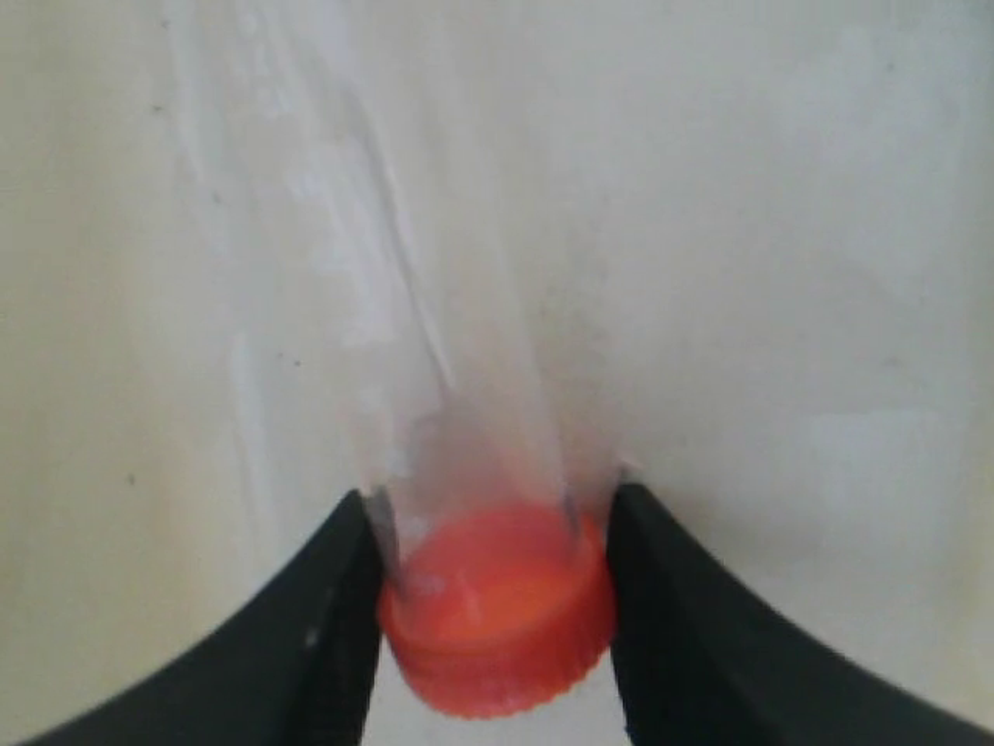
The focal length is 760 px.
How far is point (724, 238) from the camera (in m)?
0.102
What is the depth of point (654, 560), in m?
0.093
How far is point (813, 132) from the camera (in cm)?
9.5
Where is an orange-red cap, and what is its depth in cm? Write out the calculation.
Location: (499, 620)
Endpoints: (387, 636), (611, 586)
Span in pixels = sqrt((611 - 387)^2 + (636 - 586)^2) = 230 px
Real span: about 3.1 cm
Depth = focal length * real span / span in pixels = 760 * 3.1 / 230 = 10.2 cm
